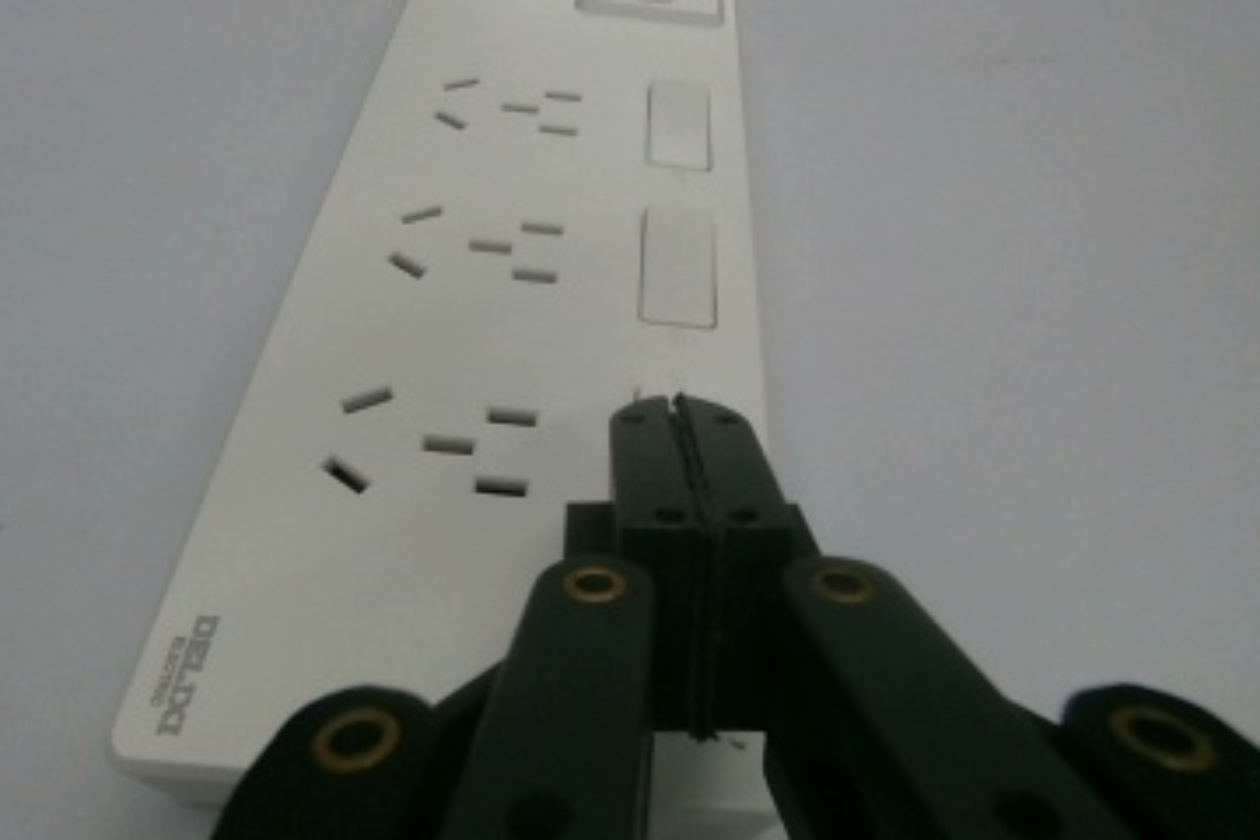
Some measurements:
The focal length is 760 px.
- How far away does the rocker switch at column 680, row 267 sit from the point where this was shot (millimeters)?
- 145mm
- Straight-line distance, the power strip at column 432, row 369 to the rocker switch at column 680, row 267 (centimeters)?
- 5.1cm
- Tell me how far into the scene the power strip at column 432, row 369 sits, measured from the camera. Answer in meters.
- 0.127m
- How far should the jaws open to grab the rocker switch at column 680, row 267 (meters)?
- 0.014m
